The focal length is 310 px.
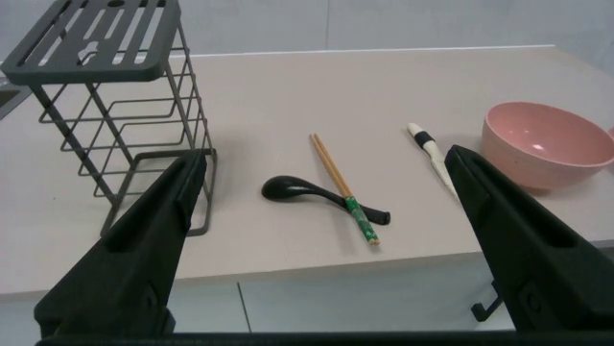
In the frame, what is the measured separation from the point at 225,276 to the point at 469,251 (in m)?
0.270

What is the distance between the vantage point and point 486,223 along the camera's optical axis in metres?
0.103

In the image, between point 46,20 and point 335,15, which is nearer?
point 46,20

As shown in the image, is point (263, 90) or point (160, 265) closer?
point (160, 265)

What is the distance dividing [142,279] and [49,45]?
0.287 meters

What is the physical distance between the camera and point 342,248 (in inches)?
13.97

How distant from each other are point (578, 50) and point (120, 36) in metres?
1.143

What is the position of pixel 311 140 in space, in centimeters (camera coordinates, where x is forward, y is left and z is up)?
(50.5, -1.1, 6.0)

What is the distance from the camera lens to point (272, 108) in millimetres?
582

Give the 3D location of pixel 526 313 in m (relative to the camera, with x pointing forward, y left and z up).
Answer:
(0.083, -0.059, -0.036)

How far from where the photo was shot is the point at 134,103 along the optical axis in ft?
1.925

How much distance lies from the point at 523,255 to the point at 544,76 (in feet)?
2.720

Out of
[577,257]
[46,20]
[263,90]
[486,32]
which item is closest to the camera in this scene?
[577,257]

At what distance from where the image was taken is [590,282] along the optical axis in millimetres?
69

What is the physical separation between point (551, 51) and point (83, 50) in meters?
1.040

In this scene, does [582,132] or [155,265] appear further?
[582,132]

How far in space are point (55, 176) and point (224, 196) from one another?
246 millimetres

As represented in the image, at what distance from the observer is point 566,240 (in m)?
0.081

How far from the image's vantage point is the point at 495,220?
98mm

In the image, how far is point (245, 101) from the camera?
1.964 ft

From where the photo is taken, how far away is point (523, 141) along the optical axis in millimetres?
472

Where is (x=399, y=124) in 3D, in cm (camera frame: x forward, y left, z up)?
(54.5, -16.5, 9.4)

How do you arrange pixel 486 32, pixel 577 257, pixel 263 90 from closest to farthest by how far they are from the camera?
pixel 577 257, pixel 263 90, pixel 486 32
